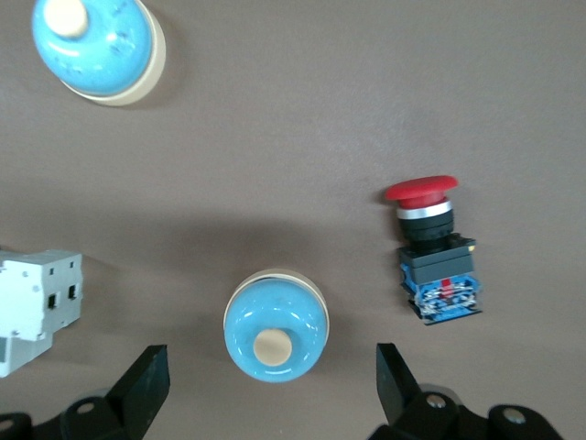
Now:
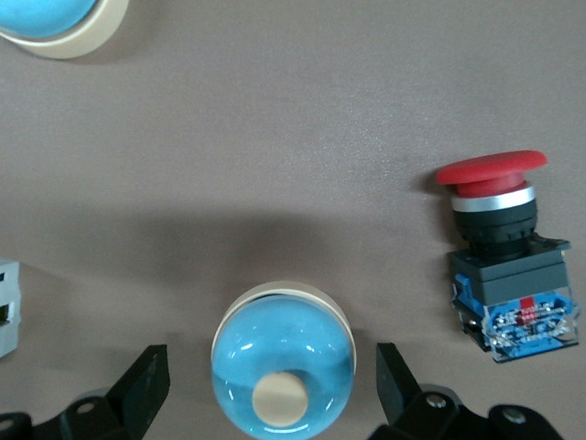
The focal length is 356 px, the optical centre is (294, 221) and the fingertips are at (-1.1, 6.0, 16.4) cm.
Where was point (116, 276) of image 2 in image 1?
[153, 265]
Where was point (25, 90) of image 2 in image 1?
[90, 129]
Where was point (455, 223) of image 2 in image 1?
[400, 226]
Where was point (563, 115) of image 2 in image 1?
[481, 147]
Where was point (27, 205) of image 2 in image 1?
[88, 212]
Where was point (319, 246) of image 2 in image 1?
[302, 243]
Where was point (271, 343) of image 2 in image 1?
[267, 311]
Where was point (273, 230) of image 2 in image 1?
[268, 231]
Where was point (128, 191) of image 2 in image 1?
[162, 202]
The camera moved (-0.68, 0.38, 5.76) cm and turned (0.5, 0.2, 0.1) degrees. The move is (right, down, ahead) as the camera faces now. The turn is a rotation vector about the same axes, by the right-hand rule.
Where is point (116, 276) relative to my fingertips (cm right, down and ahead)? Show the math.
In image 1: (153, 265)
Lens distortion: small
With the camera's turn undone = (153, 265) rotated by (-0.5, -0.2, -0.1) degrees = (151, 268)
Disparity in x = 151 - 116 = 35 px
Pixels from centre = 151 - 294 = -143 px
Depth = (focal length × move right - pixels from centre × move ahead) / disparity = (356 × (-0.68) - (-143) × 5.76) / 35 = (-242.08 - (-823.68)) / 35 = 581.6 / 35 = 16.6 cm
Right of the camera = (x - centre x) × depth / focal length = (116 - 294) × 16.6 / 356 = -8.3 cm
Down from the camera = (y - centre y) × depth / focal length = (276 - 221) × 16.6 / 356 = 2.6 cm
From the fingertips = (right, down, depth) - fingertips = (-8.3, 2.6, 16.6) - (-1.1, 6.0, 16.4) = (-7.2, -3.4, 0.2) cm
Between the fingers? no
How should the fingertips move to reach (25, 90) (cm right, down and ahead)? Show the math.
In image 1: (90, 129)
Lens distortion: small
With the camera's turn undone = (90, 129) rotated by (-0.5, -0.2, -0.1) degrees = (89, 132)
Disparity in x = 89 - 25 = 64 px
Pixels from centre = 89 - 294 = -205 px
Depth = (focal length × move right - pixels from centre × move ahead) / disparity = (356 × (-0.68) - (-205) × 5.76) / 64 = (-242.08 - (-1180.8)) / 64 = 938.72 / 64 = 14.7 cm
Right of the camera ≈ -11.3 cm
Down from the camera ≈ -5.5 cm
From the fingertips = (right, down, depth) - fingertips = (-11.3, -5.5, 14.7) - (-1.1, 6.0, 16.4) = (-10.2, -11.5, -1.7) cm
Between the fingers? no
